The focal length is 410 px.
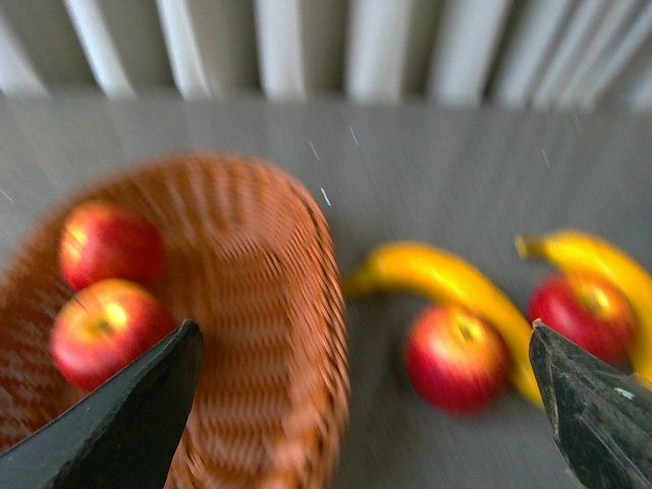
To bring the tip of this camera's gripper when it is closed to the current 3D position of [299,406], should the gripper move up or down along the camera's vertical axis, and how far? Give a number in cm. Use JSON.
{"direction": "down", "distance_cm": 7.9}

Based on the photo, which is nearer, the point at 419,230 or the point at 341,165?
the point at 419,230

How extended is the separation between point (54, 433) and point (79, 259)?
0.26 meters

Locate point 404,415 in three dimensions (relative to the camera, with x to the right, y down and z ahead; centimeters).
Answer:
(5.8, 11.9, 29.3)

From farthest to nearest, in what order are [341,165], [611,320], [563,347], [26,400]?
[341,165] → [611,320] → [26,400] → [563,347]

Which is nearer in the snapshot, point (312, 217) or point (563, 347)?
point (563, 347)

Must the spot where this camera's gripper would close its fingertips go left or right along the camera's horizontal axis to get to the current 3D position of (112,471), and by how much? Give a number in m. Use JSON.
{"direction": "left", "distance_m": 0.044}

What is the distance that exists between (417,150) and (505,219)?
15.8 cm

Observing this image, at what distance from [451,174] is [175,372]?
0.48 m

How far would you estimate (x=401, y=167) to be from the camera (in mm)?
512

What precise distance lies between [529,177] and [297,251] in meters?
0.34

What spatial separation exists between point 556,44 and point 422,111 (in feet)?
0.68

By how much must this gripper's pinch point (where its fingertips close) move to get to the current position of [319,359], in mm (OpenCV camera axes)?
(-13, 47, 155)

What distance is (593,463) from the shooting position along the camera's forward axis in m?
0.08

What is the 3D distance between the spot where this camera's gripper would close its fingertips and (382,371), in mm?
230

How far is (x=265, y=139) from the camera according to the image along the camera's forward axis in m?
0.55

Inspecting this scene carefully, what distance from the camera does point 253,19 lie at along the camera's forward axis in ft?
1.96

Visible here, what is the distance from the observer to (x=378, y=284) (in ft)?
1.19

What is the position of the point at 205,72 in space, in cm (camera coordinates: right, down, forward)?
(-17.7, -26.2, 59.5)

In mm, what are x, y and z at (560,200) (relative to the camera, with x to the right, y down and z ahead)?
(278, -59, 476)

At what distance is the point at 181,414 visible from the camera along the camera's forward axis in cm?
9.0

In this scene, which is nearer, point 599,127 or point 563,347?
point 563,347

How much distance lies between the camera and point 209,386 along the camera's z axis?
28.9cm

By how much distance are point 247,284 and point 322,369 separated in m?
0.13

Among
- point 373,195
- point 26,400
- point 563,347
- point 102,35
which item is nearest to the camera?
point 563,347

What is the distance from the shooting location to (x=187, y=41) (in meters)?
0.56

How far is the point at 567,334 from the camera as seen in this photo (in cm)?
28.8
